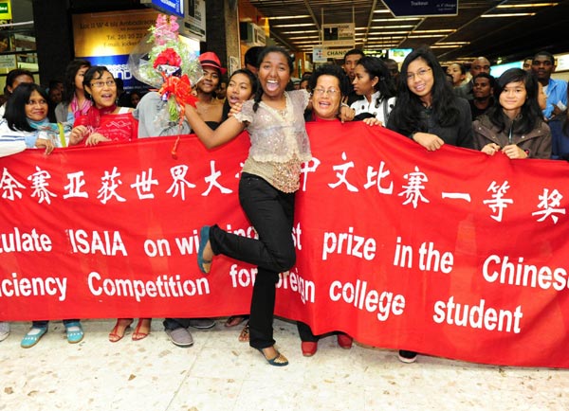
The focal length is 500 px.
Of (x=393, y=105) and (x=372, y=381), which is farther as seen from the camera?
(x=393, y=105)

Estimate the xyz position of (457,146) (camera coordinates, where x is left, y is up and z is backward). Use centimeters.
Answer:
(-98, 34, -283)

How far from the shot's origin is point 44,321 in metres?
3.28

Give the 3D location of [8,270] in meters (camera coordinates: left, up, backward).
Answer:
(1.76, -0.41, -3.16)

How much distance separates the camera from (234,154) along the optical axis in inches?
119

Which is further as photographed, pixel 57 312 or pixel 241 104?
pixel 57 312

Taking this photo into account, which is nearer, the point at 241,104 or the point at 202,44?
the point at 241,104

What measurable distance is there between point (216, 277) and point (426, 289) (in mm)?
1263

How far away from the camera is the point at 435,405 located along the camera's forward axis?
7.87 feet

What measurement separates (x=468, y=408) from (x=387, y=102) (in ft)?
6.33

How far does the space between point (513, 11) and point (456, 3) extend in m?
5.30

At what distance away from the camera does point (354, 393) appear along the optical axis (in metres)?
2.52

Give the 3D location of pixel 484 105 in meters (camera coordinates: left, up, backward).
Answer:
(-2.02, 1.01, -5.04)

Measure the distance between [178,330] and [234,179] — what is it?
3.34 ft

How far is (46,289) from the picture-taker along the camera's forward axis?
10.4 ft

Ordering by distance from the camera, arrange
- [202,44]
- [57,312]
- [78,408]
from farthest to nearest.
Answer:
[202,44], [57,312], [78,408]

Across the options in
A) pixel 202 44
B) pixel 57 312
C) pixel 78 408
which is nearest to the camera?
pixel 78 408

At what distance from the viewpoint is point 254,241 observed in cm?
264

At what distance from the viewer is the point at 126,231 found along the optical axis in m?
3.09

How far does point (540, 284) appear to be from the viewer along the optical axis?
2.63 meters

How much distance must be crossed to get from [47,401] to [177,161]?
1470 millimetres

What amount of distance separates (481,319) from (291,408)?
3.71 ft

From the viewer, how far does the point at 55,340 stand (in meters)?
3.21
